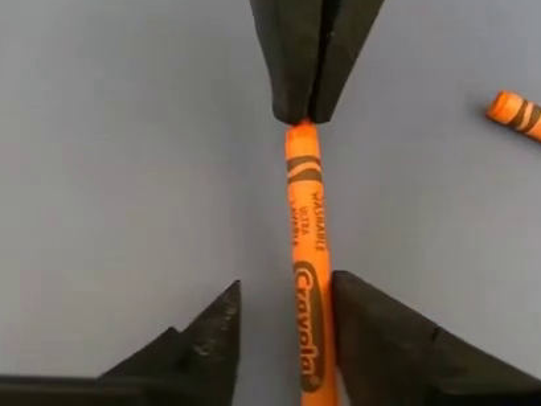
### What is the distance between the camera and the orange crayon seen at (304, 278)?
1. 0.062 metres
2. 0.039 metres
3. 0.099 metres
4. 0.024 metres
3

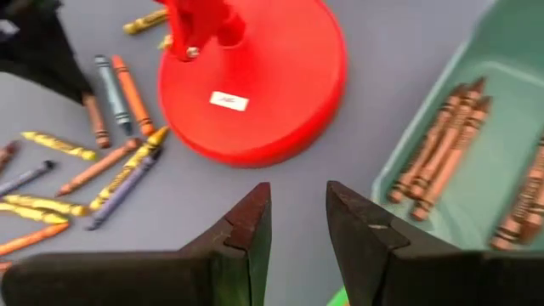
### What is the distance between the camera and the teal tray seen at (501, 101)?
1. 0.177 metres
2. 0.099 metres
1

